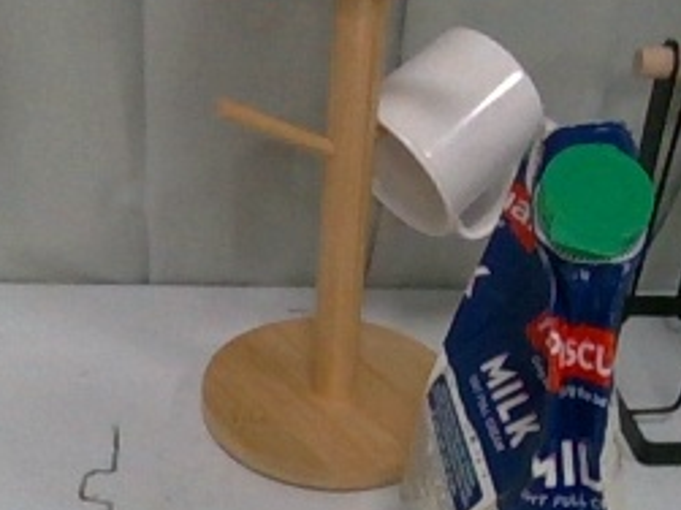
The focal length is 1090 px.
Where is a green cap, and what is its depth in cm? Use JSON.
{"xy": [595, 188], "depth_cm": 29.1}
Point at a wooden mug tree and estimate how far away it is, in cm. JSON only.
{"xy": [310, 397], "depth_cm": 51.8}
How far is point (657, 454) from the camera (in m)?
0.50
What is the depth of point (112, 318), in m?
0.60
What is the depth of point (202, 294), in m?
0.62
